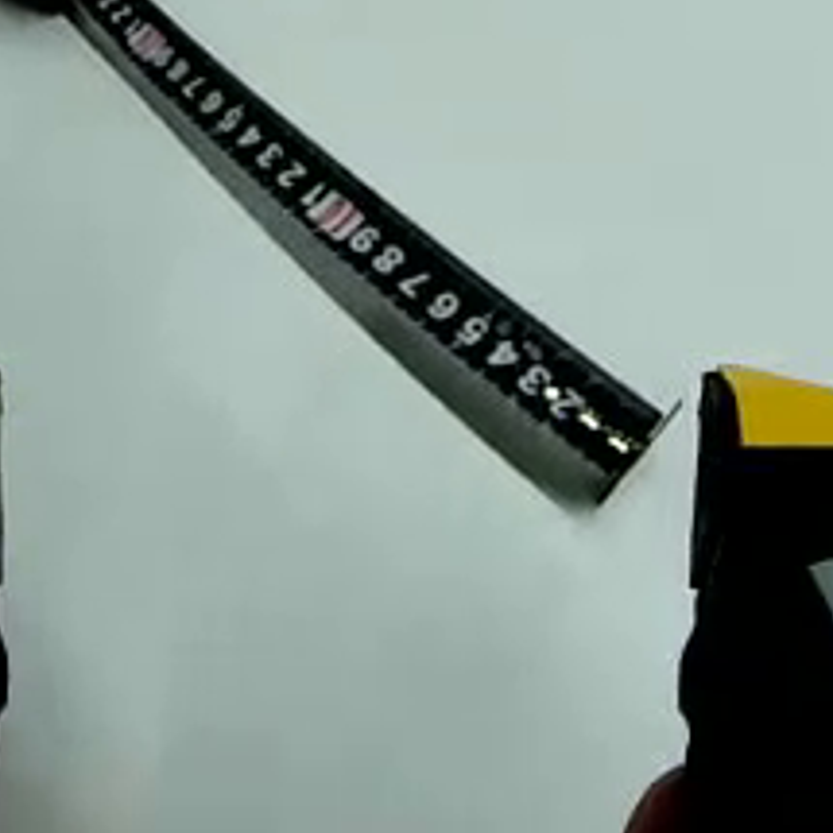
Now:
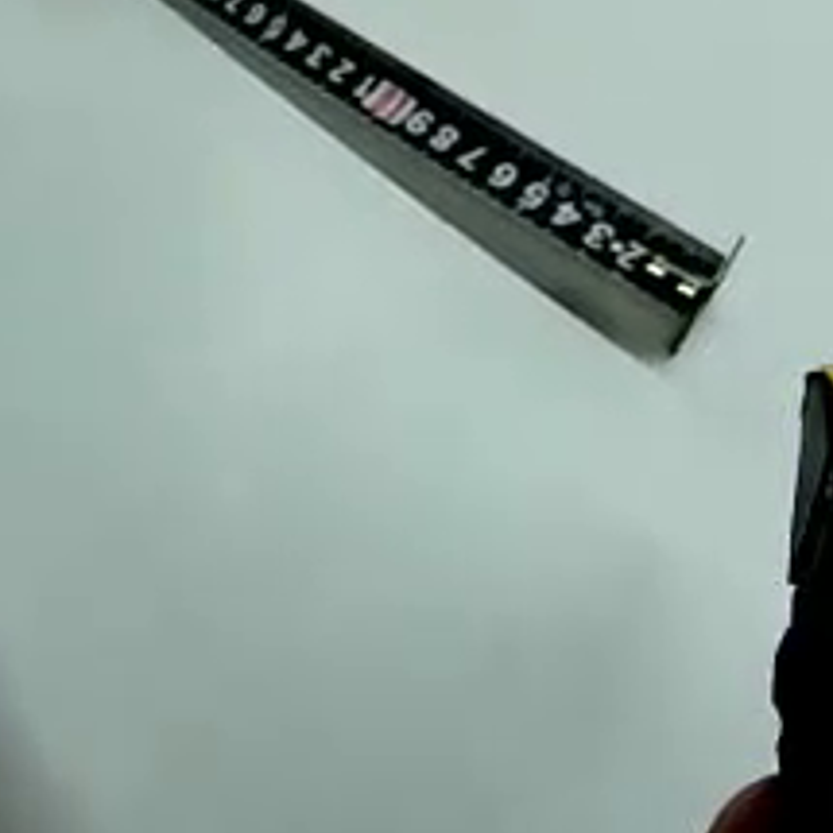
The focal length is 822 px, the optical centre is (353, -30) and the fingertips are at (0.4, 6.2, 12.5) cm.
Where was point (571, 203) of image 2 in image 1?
[510, 342]
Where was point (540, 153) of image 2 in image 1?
[484, 286]
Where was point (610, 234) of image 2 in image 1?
[546, 379]
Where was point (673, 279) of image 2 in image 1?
[606, 433]
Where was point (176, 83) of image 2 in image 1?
[130, 155]
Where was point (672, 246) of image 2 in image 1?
[608, 397]
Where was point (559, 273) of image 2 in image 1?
[490, 414]
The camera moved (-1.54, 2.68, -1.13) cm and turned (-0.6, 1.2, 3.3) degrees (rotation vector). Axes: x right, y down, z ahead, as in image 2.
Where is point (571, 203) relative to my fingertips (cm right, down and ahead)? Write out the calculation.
Same point in image 1: (510, 342)
Lens distortion: too large to triangulate
Depth by eye ≈ 19.0 cm
Right of the camera ≈ 5.3 cm
Down from the camera ≈ 5.7 cm
Offset = (right, down, depth) − fingertips = (5.3, 5.7, 19.0) − (0.4, 6.2, 12.5) = (4.9, -0.5, 6.5) cm
Between the fingers? no
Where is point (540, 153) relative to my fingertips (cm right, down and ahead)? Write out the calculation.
Same point in image 1: (484, 286)
Lens distortion: too large to triangulate
Depth by eye ≈ 20.3 cm
Right of the camera ≈ 4.8 cm
Down from the camera ≈ 4.7 cm
Offset = (right, down, depth) − fingertips = (4.8, 4.7, 20.3) − (0.4, 6.2, 12.5) = (4.4, -1.5, 7.8) cm
Between the fingers? no
